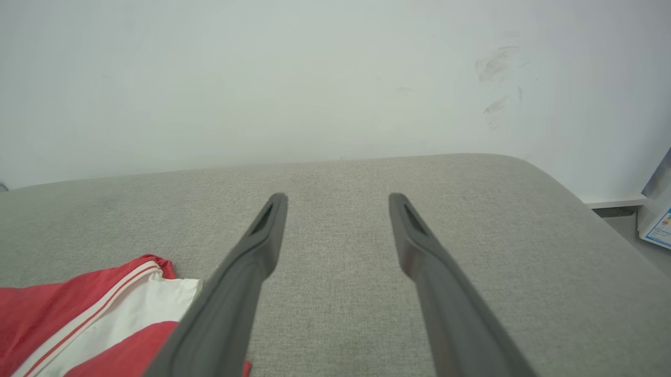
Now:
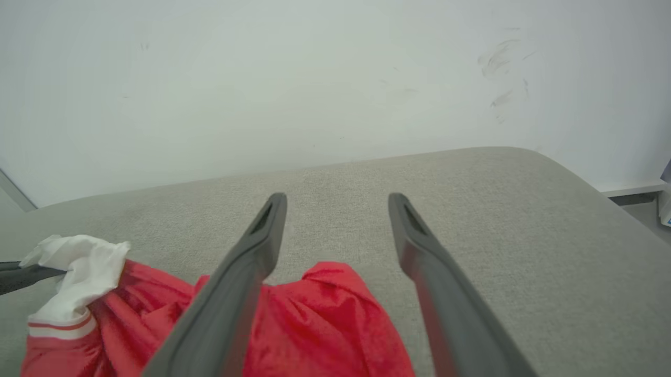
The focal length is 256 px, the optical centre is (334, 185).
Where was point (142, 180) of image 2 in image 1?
[120, 167]
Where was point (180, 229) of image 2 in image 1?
[155, 223]
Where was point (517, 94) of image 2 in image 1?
[511, 102]
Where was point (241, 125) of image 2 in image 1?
[228, 115]
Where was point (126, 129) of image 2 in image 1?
[105, 112]
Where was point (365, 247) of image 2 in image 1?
[350, 254]
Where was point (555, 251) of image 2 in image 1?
[543, 267]
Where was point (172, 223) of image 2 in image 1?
[147, 216]
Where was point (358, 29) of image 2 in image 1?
[356, 23]
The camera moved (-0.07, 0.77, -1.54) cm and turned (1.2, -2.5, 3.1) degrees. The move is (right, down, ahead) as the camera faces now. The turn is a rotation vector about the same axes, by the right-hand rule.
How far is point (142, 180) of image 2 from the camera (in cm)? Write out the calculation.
In image 1: (120, 167)
Lens distortion: small
Corrected for the turn = (120, 167) rotated by (-1.2, 2.5, -3.1) degrees = (138, 184)
Shift in x = 138 - 142 = -4 px, too small to triangulate
Depth by eye ~ 70.3 cm
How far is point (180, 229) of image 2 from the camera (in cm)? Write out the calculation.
In image 1: (155, 223)
Lens distortion: small
Corrected for the turn = (155, 223) rotated by (-1.2, 2.5, -3.1) degrees = (173, 236)
Shift in x = 173 - 180 = -7 px, too small to triangulate
Depth by eye ~ 35.5 cm
